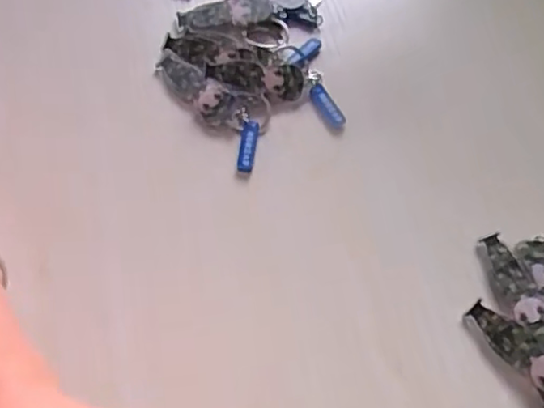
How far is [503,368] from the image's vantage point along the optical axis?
30.1cm

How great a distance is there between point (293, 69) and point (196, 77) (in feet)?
0.185

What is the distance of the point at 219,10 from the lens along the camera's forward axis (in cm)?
37.5

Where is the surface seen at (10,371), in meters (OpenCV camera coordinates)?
(-0.087, 0.055, 0.210)

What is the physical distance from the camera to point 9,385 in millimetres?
206

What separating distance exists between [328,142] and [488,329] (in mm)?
126

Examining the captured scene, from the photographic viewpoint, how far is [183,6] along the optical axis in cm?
38.2

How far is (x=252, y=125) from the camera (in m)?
0.346

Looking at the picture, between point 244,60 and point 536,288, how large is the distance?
19.4 cm

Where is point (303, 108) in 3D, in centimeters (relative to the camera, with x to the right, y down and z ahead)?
(1.8, -5.6, 35.9)

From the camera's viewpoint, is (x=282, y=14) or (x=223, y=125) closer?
(x=223, y=125)

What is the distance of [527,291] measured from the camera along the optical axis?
31.3cm

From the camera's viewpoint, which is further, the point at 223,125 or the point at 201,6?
the point at 201,6

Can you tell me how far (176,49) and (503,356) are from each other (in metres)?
0.240

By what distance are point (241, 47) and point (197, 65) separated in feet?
0.094

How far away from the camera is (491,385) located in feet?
0.979

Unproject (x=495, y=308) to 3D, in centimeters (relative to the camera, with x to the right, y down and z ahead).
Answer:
(10.7, 4.9, 31.0)

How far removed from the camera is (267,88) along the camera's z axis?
35.4cm

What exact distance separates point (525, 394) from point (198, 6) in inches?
10.98

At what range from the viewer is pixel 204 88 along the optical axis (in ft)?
1.153
